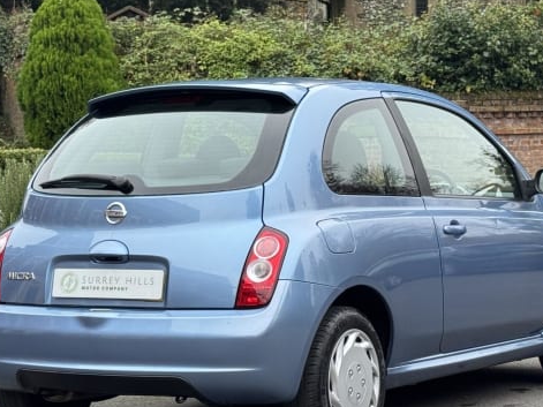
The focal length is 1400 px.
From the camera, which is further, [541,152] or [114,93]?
[541,152]

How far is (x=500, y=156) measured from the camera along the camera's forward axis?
8.03 meters

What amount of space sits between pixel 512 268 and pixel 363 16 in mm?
43104

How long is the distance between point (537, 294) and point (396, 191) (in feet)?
4.68

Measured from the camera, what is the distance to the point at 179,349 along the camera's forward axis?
5855mm

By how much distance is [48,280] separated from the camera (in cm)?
625

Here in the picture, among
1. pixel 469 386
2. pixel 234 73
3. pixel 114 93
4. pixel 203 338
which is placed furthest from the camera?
pixel 234 73

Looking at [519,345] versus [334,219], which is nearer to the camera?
[334,219]

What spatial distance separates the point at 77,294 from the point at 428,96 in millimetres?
2442

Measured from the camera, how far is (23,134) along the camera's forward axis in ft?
92.1

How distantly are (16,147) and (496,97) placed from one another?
876 cm

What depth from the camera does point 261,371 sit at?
5818 mm

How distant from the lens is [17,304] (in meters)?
6.33

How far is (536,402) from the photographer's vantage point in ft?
25.4

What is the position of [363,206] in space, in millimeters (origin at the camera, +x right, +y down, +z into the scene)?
(432, 16, 6567)

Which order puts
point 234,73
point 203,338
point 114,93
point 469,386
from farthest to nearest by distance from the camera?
point 234,73 > point 469,386 > point 114,93 > point 203,338

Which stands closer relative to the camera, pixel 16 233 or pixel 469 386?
pixel 16 233

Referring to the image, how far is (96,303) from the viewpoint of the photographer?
6.10m

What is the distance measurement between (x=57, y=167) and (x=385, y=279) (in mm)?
1649

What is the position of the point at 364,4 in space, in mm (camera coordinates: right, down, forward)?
(3354, -7160, 50469)

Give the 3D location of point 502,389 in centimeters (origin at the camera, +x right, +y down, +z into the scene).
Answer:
(137, 110, 830)

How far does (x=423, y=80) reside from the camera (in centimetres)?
2179

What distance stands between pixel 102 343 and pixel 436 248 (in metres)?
1.88
